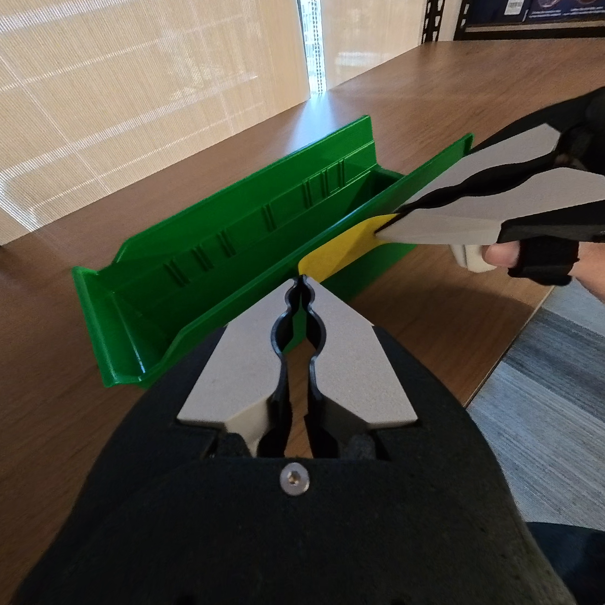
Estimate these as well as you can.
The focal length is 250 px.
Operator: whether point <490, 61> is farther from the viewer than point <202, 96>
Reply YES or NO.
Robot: YES.
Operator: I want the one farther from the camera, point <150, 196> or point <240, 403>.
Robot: Point <150, 196>.
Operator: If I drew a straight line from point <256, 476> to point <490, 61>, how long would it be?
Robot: ~901 millimeters.
